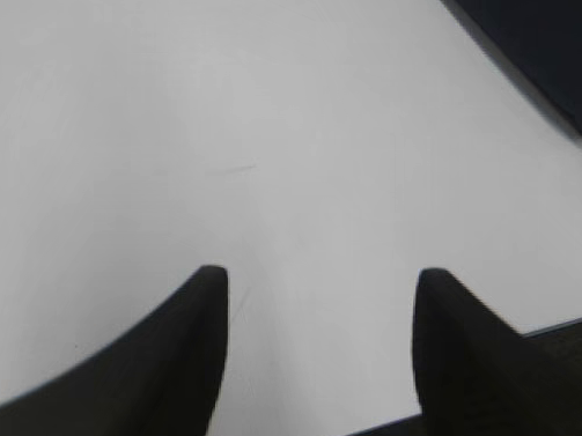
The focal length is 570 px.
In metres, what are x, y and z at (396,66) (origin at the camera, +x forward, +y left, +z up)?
(0.452, -0.086, 0.123)

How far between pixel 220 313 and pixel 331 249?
0.908 feet

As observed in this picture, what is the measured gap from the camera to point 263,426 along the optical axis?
34.1cm

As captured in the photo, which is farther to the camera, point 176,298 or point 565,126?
point 565,126

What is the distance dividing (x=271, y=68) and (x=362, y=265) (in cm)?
18.3

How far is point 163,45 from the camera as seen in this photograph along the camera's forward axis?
1.549 feet

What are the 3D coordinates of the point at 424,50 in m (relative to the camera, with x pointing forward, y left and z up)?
(0.458, -0.110, 0.138)

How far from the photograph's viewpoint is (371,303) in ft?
1.210

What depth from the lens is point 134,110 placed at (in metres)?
0.444

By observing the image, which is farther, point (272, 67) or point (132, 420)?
point (272, 67)

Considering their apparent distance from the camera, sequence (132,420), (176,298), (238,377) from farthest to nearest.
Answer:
(238,377), (176,298), (132,420)

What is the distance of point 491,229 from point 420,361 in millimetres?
294

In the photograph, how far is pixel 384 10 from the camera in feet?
1.572

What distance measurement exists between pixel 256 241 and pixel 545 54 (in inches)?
10.10

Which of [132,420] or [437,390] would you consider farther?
[437,390]

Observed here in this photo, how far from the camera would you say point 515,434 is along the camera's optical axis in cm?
6.9

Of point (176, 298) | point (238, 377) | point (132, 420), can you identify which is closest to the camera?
point (132, 420)

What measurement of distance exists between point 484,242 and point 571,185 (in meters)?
0.080

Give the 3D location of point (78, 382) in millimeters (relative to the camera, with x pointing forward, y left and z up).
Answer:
(75, 27, -20)

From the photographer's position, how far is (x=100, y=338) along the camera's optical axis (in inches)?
14.47

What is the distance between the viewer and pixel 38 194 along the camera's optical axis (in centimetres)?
41.3

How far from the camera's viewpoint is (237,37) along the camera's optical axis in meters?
0.473

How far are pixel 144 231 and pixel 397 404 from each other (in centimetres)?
19.9
